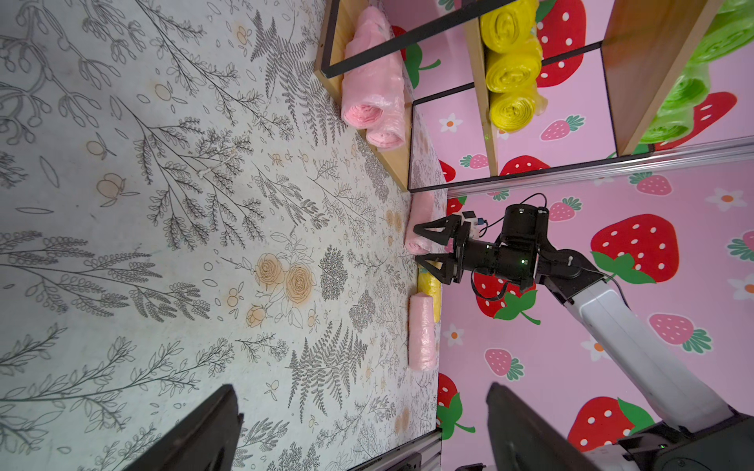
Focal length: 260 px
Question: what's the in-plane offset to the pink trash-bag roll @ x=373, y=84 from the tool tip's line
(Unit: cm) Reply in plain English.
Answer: 0.7 centimetres to the right and 10.6 centimetres up should do it.

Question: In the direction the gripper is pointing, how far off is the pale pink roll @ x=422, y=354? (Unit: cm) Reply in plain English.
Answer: Something like 29.9 centimetres.

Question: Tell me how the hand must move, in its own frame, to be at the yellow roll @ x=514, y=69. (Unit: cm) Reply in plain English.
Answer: Move 15.4 centimetres to the right, 11.7 centimetres up and 26.2 centimetres forward.

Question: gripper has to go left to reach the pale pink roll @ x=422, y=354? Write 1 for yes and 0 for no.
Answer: 0

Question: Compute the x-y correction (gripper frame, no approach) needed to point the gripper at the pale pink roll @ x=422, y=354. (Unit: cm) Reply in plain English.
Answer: In the gripper's own frame, pointing the fingers straight at the pale pink roll @ x=422, y=354 calls for a shift of 10.6 centimetres to the right and 31.6 centimetres down.

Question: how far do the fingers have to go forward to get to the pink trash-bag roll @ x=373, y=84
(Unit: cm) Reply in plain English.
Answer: Estimated 29.3 centimetres.

